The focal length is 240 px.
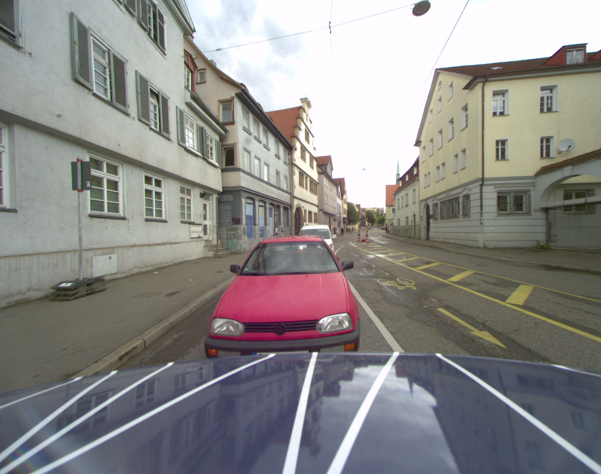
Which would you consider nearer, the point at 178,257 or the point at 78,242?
the point at 78,242

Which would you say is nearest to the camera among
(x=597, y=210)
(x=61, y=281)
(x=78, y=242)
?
(x=61, y=281)

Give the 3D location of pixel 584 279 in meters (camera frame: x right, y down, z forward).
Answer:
(8.87, 1.33, 6.97)

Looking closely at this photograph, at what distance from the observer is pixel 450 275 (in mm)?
7729

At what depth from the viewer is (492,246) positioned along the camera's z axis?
14.7 meters

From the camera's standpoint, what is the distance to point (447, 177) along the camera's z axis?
19.3 m

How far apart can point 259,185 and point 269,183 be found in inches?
80.1

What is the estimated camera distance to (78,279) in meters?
6.06

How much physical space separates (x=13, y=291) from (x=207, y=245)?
8148 millimetres

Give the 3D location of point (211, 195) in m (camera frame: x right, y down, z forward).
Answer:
(-4.76, -2.25, 13.32)

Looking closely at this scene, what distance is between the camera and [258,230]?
54.5 ft

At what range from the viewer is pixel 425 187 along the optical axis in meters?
24.8

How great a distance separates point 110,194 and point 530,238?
21192 mm

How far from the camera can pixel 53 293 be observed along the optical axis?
207 inches

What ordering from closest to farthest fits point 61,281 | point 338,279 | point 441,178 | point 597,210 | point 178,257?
1. point 338,279
2. point 61,281
3. point 178,257
4. point 597,210
5. point 441,178

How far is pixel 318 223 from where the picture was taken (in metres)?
34.2

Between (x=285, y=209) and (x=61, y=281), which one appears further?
(x=285, y=209)

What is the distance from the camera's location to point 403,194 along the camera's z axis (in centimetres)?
3475

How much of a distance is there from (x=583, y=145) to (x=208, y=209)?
22.4 metres

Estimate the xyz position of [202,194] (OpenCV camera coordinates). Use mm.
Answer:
(-4891, -2129, 12356)

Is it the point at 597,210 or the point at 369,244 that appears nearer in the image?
the point at 597,210

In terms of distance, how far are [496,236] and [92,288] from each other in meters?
19.4

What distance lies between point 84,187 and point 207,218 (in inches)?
305
